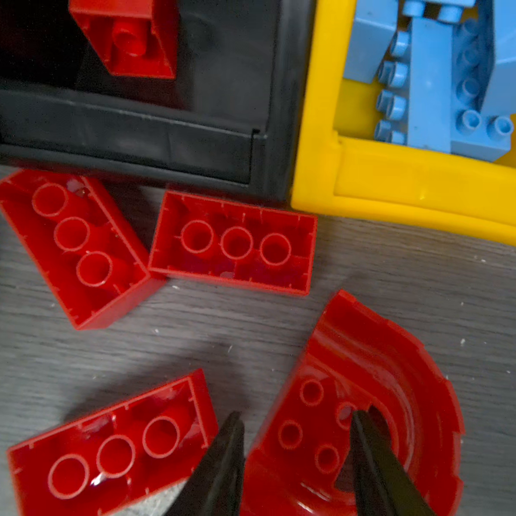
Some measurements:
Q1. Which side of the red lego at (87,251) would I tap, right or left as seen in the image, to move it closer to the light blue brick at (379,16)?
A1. left

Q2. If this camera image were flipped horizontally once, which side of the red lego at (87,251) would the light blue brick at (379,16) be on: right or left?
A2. left

